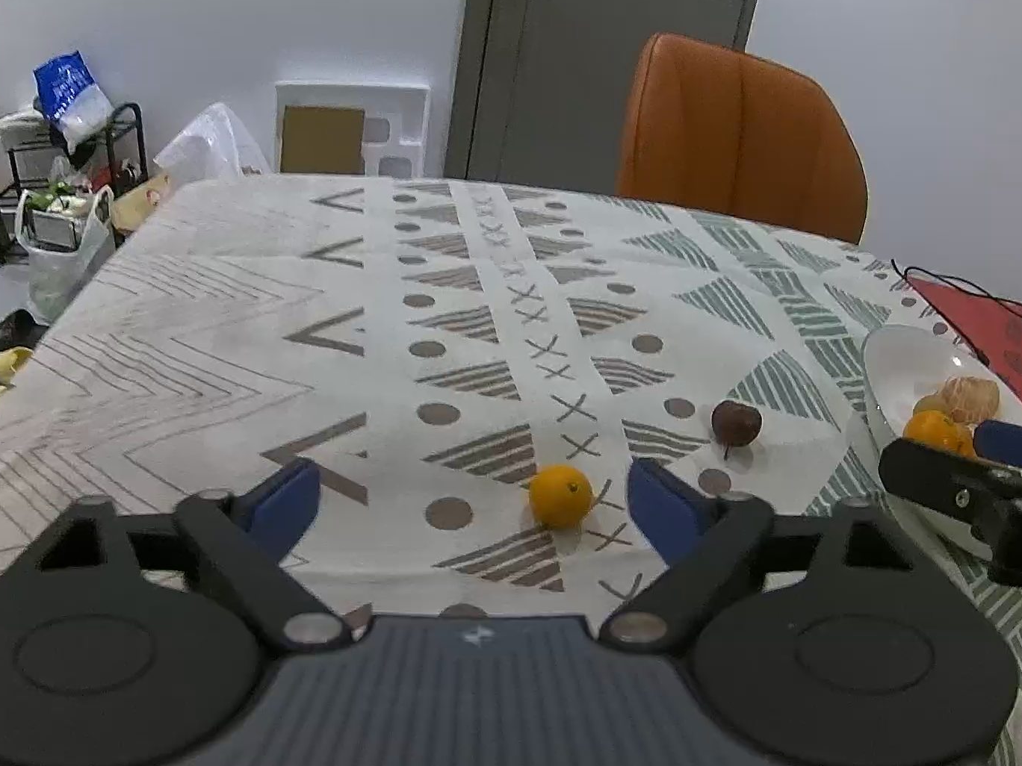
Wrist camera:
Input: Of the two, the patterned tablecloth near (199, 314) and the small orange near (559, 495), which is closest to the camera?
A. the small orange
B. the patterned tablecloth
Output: A.
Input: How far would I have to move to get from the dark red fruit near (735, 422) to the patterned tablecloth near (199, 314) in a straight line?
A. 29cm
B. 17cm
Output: A.
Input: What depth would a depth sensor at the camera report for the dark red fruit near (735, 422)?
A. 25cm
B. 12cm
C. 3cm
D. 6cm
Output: A.
